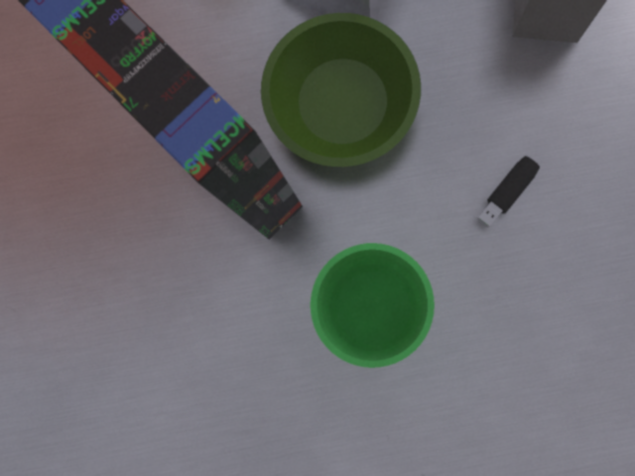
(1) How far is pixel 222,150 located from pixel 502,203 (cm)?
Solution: 18.6 centimetres
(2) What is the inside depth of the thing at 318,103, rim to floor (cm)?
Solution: 2.0 centimetres
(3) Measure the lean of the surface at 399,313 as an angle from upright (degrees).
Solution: 90°
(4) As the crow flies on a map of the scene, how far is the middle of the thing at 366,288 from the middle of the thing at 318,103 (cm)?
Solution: 12.1 centimetres
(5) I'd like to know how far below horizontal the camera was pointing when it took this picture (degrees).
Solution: 81°
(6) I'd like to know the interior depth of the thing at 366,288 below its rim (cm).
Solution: 5.7 centimetres
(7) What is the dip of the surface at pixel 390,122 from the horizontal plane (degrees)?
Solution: 53°
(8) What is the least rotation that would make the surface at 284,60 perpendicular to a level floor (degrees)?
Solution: 30°
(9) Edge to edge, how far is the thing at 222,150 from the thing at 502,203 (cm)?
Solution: 10.0 centimetres
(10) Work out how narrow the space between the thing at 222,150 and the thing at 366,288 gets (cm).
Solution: 4.1 centimetres
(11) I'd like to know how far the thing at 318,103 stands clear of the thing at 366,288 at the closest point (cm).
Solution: 4.9 centimetres
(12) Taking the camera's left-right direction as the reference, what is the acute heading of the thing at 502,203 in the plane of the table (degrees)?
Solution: 50°
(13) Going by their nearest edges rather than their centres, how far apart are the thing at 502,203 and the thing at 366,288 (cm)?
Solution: 5.2 centimetres
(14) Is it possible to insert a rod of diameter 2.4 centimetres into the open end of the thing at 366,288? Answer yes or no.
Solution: yes
